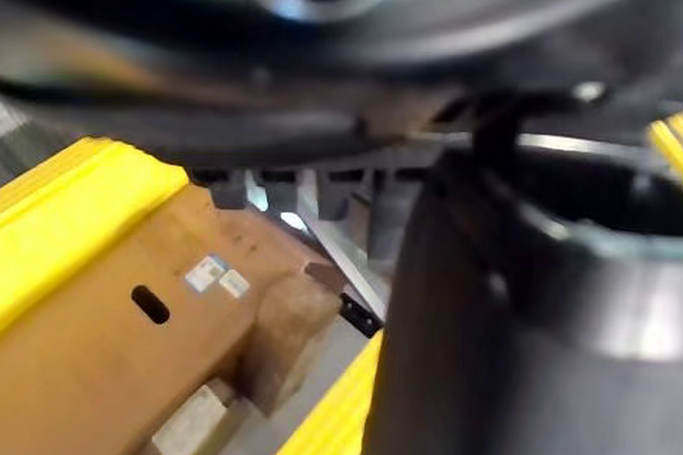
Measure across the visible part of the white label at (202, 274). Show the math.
Actual size ≈ 5.7 cm
Endpoints: (191, 286), (219, 259)
Size in the image = √((219 − 191)² + (286 − 259)²) = 39 px
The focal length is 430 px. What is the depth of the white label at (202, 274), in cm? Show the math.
Depth = focal length × actual size / size in the image = 430 × 5.7 / 39 = 62.8 cm
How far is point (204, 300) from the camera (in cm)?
62.8
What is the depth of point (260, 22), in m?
0.04
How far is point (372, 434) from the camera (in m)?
0.07
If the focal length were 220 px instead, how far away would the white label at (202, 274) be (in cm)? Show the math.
Depth = focal length × actual size / size in the image = 220 × 5.7 / 39 = 32.2 cm
